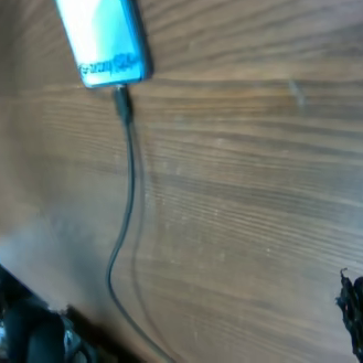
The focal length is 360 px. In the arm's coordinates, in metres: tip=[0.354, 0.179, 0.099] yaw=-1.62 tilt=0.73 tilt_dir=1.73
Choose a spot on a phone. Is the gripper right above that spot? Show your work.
Phone: pixel (96, 23)
Going straight down, the gripper lands at: (335, 142)
Offset right in the image ≈ -0.162 m
Offset up in the image ≈ 0.032 m
Image right, in the arm's axes = (cos(yaw), sin(yaw)) = (cos(-1.62), sin(-1.62)) = (-0.049, -0.999)
Image up, in the arm's axes = (-sin(yaw), cos(yaw)) = (0.999, -0.049)
Move = offset right × image right + offset up × image up = -0.162 × (-0.049, -0.999) + 0.032 × (0.999, -0.049) = (0.040, 0.160) m
Goal = tip + move = (0.354, 0.179) + (0.040, 0.160) = (0.394, 0.339) m
Length of the move = √(0.040² + 0.160²) = 0.165 m
Lined up (within 0.02 m)? 0.165 ≥ 0.02, so no
